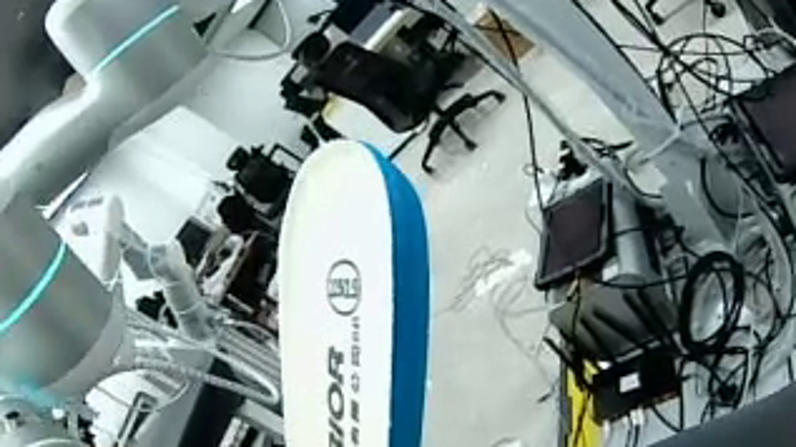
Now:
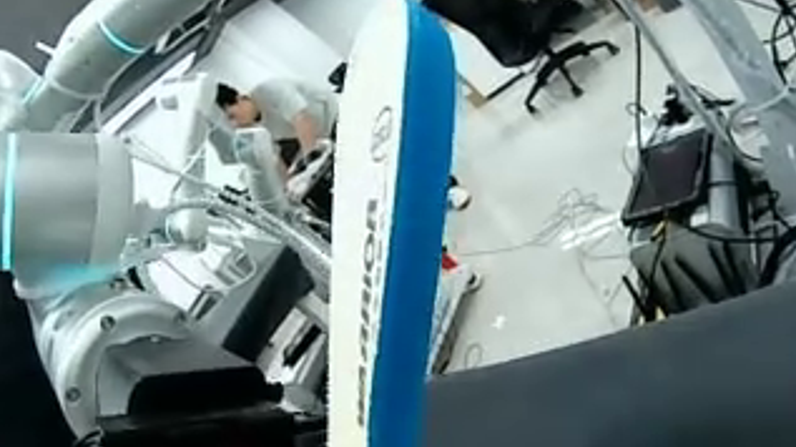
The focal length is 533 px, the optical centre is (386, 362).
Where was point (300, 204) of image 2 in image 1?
[219, 307]
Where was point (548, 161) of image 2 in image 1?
[453, 221]
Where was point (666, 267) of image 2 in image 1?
[586, 321]
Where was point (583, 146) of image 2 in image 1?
[485, 201]
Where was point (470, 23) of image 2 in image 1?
[360, 96]
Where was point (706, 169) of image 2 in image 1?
[610, 219]
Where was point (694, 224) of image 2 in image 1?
[606, 278]
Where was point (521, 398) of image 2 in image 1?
out of view
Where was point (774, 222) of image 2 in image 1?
[683, 254]
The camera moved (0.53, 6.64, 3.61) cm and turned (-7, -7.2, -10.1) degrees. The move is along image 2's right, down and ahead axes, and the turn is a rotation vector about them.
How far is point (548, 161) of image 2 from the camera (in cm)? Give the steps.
Same point in image 1: (453, 221)
Lens distortion: too large to triangulate
Depth by eye: about 229.5 cm
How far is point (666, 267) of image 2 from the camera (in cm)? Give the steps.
Same point in image 1: (586, 321)
Lens distortion: too large to triangulate
Depth by eye: about 93.0 cm
